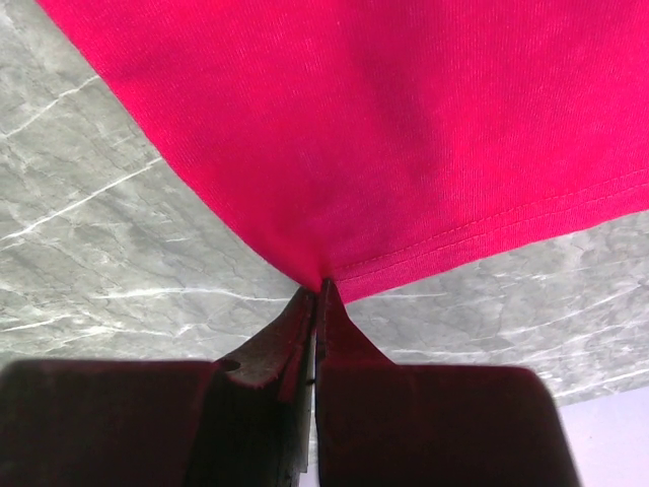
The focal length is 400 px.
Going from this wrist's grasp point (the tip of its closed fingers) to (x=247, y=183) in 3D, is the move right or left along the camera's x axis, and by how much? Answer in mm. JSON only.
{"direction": "left", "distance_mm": 18}

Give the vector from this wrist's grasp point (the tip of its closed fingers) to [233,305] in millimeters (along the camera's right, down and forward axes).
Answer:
(-33, 6, 4)

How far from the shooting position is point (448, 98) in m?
0.097

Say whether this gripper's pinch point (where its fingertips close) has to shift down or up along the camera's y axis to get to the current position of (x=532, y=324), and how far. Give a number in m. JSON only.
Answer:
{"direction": "down", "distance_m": 0.022}

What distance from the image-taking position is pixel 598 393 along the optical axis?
29.0cm

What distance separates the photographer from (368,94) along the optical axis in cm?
9.4

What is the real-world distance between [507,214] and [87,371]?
5.10 inches

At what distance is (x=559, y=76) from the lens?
0.317ft

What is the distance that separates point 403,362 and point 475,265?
0.080 metres

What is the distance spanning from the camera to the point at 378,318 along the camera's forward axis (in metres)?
0.173

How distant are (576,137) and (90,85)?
125mm

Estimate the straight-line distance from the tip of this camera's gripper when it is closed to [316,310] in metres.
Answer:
0.035

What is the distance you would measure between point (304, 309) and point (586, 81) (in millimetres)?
94

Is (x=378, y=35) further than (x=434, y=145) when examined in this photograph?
No

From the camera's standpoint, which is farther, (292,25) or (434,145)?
(434,145)

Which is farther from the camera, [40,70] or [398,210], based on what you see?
[398,210]

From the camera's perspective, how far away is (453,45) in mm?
87

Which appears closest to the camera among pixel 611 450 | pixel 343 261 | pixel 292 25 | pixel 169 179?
pixel 292 25

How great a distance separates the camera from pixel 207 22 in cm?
7.7

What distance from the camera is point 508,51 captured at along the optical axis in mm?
90

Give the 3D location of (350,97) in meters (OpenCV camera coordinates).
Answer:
(0.004, -0.034, 0.094)

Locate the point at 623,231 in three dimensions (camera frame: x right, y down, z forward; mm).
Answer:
(109, -4, 149)

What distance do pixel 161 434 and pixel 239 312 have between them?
0.130 metres

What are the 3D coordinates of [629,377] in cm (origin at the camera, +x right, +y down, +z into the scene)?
(20.5, 9.4, 27.3)

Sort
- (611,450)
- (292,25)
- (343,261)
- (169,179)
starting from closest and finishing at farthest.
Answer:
1. (292,25)
2. (169,179)
3. (343,261)
4. (611,450)

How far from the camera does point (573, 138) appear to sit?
0.113 meters

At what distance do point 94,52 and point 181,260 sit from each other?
0.068 m
